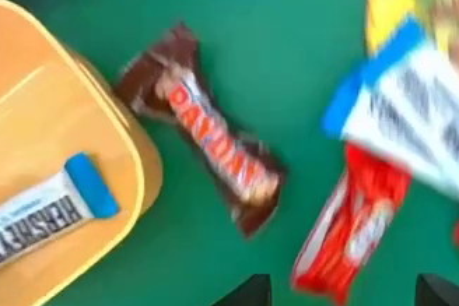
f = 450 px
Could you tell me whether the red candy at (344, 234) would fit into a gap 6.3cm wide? yes
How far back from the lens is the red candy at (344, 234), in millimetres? 217
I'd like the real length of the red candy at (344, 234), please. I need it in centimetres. 7.0
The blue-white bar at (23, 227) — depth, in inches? 8.7
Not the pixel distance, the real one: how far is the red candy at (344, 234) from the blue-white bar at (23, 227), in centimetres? 15.8
